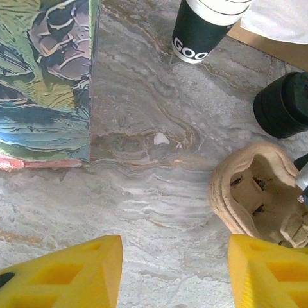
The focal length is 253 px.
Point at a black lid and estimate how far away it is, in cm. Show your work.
Position in the image: (291, 104)
Endpoints: (305, 73), (305, 124)
Apparent size = 124 - 73 = 51 px
True size ≈ 7.5 cm
Distance from the camera = focal length * true size / apparent size = 253 * 7.5 / 51 = 37.2 cm
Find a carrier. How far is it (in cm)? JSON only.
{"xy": [255, 192], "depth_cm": 32.4}
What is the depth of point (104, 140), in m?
0.321
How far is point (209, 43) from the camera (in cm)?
35.0
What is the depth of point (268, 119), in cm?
38.1
